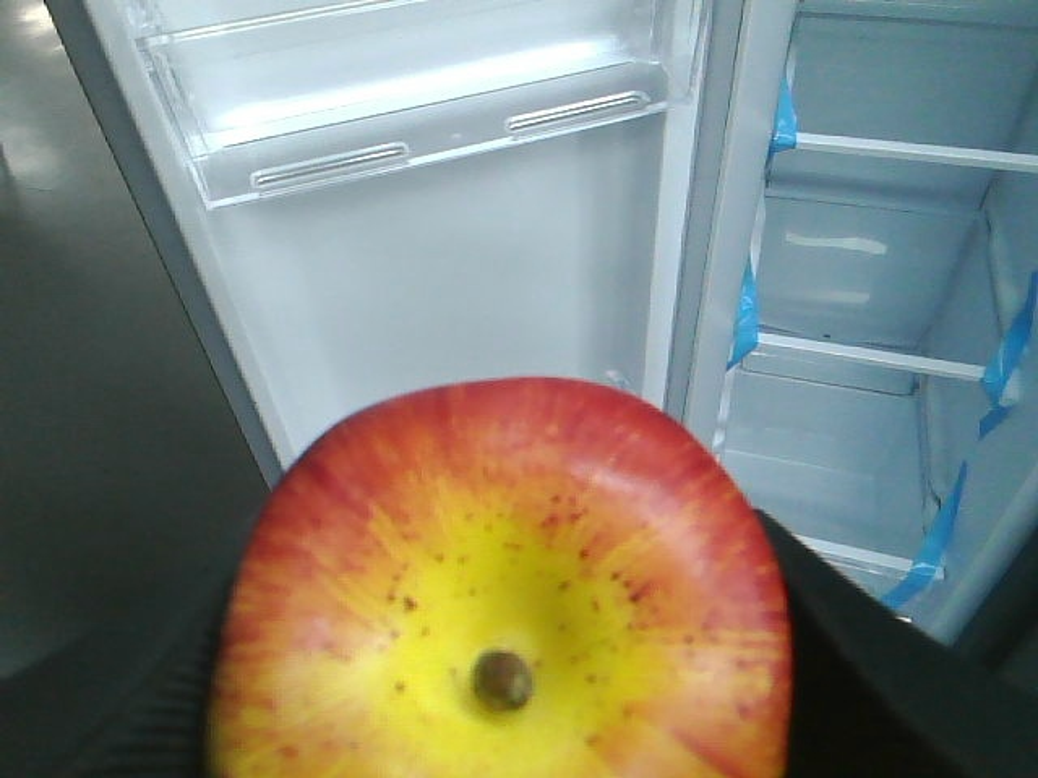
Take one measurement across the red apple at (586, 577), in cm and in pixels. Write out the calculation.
Real size ~ 6.0 cm
Opposite edges: (237, 577), (780, 577)
Size in pixels = 780 - 237 = 543 px
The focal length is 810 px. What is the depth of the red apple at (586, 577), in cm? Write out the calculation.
Distance = focal length * real size / size in pixels = 810 * 6.0 / 543 = 9.0 cm
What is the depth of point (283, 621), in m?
0.084
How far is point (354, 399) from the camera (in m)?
0.595
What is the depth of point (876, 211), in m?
1.072
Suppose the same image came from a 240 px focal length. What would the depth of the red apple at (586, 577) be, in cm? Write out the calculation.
Distance = focal length * real size / size in pixels = 240 * 6.0 / 543 = 2.7 cm
